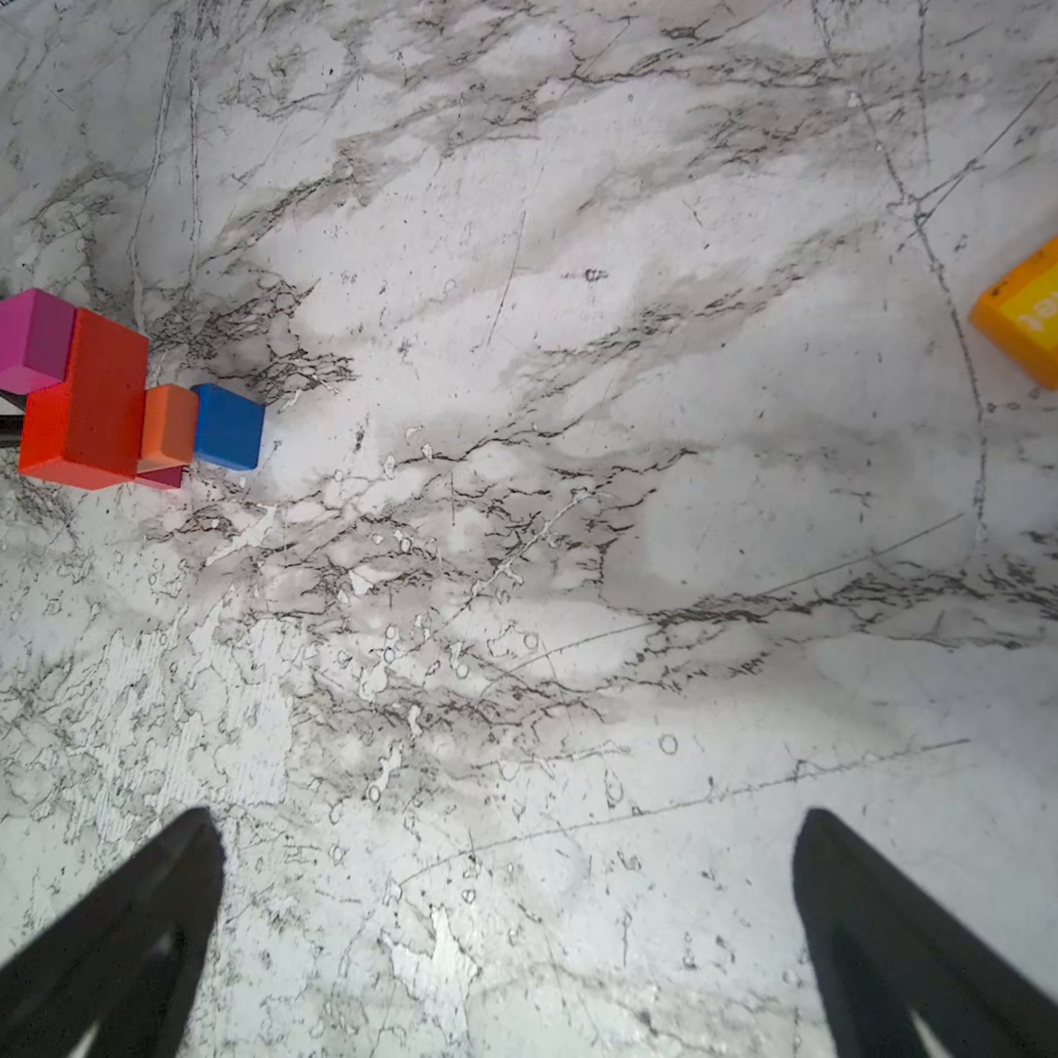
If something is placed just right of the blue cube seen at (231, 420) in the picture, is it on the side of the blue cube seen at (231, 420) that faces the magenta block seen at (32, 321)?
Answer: no
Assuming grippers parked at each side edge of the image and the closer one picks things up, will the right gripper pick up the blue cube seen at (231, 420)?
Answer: no
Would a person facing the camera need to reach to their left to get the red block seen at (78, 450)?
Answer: no
